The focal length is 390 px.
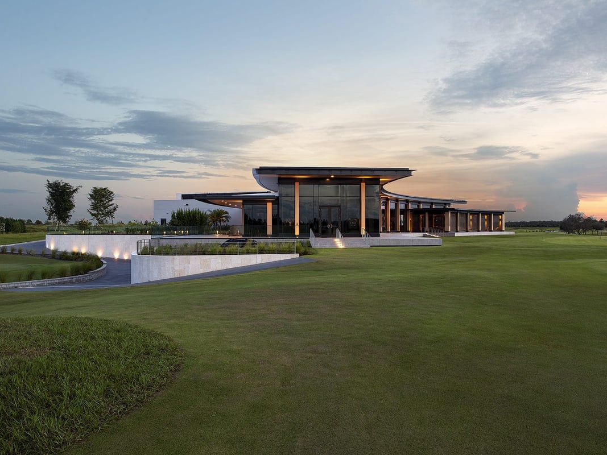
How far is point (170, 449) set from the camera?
345cm

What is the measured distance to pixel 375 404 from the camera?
171 inches

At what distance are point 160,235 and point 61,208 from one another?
32176 millimetres

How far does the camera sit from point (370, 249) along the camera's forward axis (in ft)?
100

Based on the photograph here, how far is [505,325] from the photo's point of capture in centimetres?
779

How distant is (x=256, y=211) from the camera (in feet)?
148

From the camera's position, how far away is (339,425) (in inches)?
154

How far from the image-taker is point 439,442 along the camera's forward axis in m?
3.64

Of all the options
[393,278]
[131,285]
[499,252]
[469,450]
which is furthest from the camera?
[499,252]

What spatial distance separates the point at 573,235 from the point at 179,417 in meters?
75.9

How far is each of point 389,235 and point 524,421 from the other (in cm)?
4027

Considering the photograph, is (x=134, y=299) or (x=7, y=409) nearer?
(x=7, y=409)

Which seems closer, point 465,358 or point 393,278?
point 465,358

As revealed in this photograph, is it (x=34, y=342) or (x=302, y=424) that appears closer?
(x=302, y=424)

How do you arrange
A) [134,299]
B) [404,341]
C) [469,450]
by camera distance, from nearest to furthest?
1. [469,450]
2. [404,341]
3. [134,299]

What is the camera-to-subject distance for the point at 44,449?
3378 mm

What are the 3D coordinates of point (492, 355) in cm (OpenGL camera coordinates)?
(284, -193, -598)

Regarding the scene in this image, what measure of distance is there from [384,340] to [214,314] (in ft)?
12.5

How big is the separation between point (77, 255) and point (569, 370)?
4220cm

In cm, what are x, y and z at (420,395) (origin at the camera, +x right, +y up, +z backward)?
(134, -194, -456)

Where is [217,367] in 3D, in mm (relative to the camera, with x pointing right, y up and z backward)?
(-1168, -1885, -5273)

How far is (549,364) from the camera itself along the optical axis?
565 cm

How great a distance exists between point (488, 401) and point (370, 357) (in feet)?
5.63
